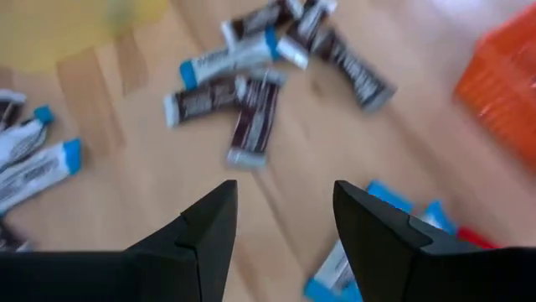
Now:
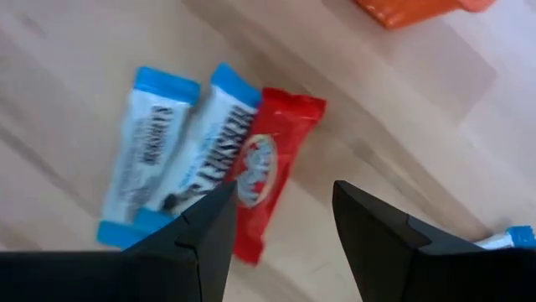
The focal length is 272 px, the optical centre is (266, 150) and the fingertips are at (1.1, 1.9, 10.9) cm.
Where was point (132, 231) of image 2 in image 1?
[336, 298]
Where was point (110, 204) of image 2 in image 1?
[325, 271]
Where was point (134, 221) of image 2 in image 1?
[341, 292]
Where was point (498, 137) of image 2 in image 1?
out of view
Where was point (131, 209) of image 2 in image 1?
[339, 281]
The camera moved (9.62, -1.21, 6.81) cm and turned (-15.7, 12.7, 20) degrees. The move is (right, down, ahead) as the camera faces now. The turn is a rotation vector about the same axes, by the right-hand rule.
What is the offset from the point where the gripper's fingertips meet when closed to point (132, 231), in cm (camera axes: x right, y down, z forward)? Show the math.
Same point in image 1: (336, 298)
Lens distortion: small
Corrected for the turn = (336, 298) rotated by (15.7, -12.7, -20) degrees = (300, 191)
Disparity in x = 300 − 132 = 168 px
Pixels from centre = 300 − 266 = 34 px
Depth = (focal length × move right − pixels from centre × move ahead) / disparity = (272 × 9.62 − 34 × 6.81) / 168 = (2616.64 − 231.54) / 168 = 2385.1 / 168 = 14.2 cm
Right of the camera = (x − centre x) × depth / focal length = (132 − 266) × 14.2 / 272 = -7.0 cm
Down from the camera = (y − centre y) × depth / focal length = (231 − 150) × 14.2 / 272 = 4.2 cm
From the fingertips = (right, down, depth) − fingertips = (-7.0, 4.2, 14.2) − (1.1, 1.9, 10.9) = (-8.1, 2.3, 3.3) cm
Between the fingers? no
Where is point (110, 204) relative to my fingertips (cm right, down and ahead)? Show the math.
Same point in image 1: (325, 271)
Lens distortion: small
Corrected for the turn = (325, 271) rotated by (15.7, -12.7, -20) degrees = (284, 174)
Disparity in x = 284 − 110 = 174 px
Pixels from centre = 284 − 266 = 18 px
Depth = (focal length × move right − pixels from centre × move ahead) / disparity = (272 × 9.62 − 18 × 6.81) / 174 = (2616.64 − 122.58) / 174 = 2494.06 / 174 = 14.3 cm
Right of the camera = (x − centre x) × depth / focal length = (110 − 266) × 14.3 / 272 = -8.2 cm
Down from the camera = (y − centre y) × depth / focal length = (204 − 150) × 14.3 / 272 = 2.8 cm
From the fingertips = (right, down, depth) − fingertips = (-8.2, 2.8, 14.3) − (1.1, 1.9, 10.9) = (-9.3, 0.9, 3.4) cm
Between the fingers? no
